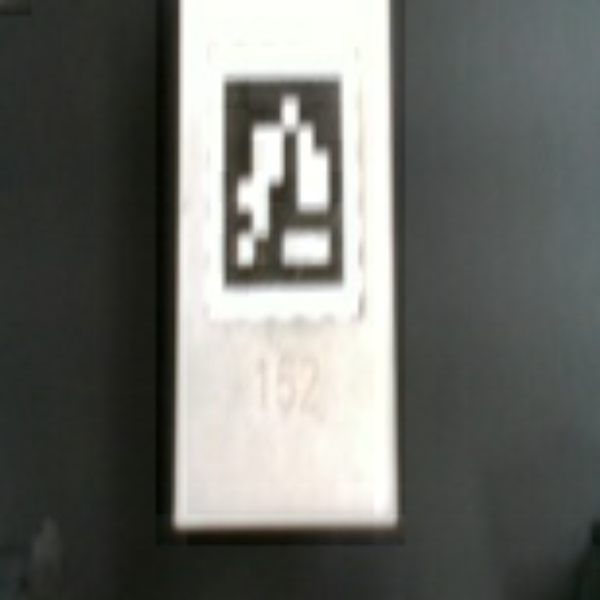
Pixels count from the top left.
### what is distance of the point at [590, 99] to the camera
Maybe 13.8 cm.

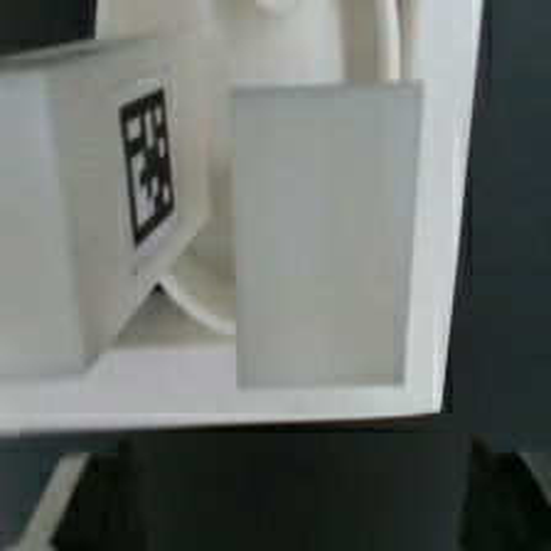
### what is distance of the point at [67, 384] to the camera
Maybe 15.4 cm.

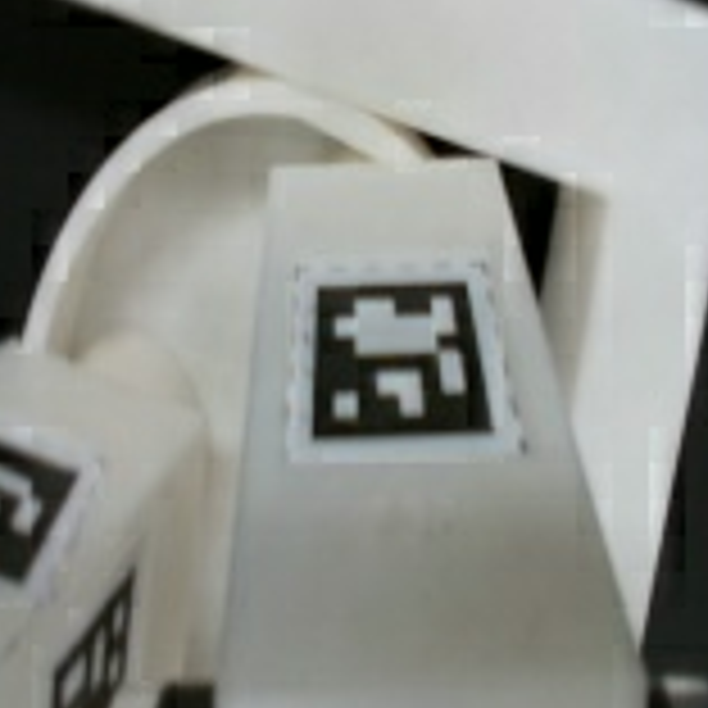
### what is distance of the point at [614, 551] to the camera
Maybe 13.4 cm.

